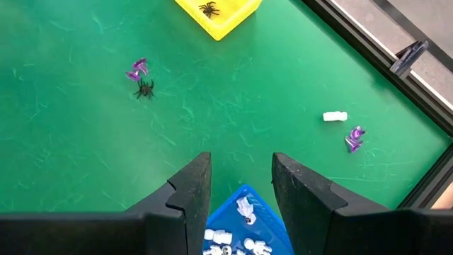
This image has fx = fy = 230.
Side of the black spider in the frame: left.
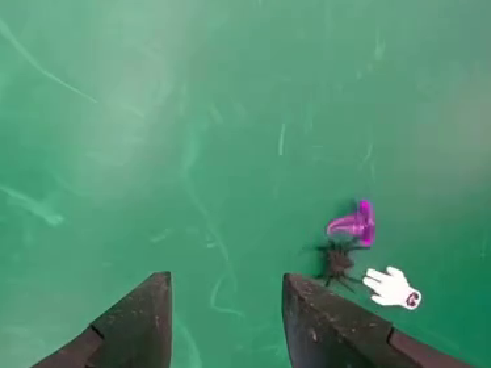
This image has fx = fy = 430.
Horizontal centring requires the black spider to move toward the left.
